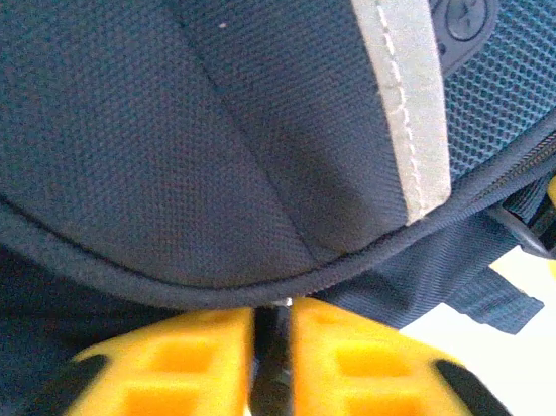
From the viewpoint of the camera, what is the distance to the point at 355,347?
0.234 feet

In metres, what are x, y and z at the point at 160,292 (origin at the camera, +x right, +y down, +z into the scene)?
(-0.019, 0.014, 0.065)

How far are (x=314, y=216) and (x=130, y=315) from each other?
4.0 cm

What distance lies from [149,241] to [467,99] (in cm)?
6.0

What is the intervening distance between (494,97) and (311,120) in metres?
0.038

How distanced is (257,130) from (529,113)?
2.17 inches

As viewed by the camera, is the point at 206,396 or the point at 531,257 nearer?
the point at 206,396

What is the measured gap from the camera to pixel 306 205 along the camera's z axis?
6.9cm

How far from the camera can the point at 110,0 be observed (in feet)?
0.145

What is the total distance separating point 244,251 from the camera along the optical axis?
0.224 ft

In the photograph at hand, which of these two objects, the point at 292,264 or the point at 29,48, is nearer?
the point at 29,48

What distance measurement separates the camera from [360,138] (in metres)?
0.063

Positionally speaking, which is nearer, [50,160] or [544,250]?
[50,160]

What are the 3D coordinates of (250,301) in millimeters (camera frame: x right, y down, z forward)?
(-5, 17, 73)

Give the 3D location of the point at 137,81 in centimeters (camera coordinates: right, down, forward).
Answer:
(-1.8, -1.6, 4.9)

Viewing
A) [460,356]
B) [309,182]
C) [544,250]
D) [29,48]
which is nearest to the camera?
[29,48]

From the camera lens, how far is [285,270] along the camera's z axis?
7.4 centimetres

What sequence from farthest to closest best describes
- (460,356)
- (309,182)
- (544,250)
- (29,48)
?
1. (460,356)
2. (544,250)
3. (309,182)
4. (29,48)

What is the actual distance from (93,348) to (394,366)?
5.1cm

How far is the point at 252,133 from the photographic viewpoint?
60mm

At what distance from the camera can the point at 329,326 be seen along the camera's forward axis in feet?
0.249

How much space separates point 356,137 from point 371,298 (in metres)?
0.068

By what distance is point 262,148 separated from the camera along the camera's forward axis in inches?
2.42
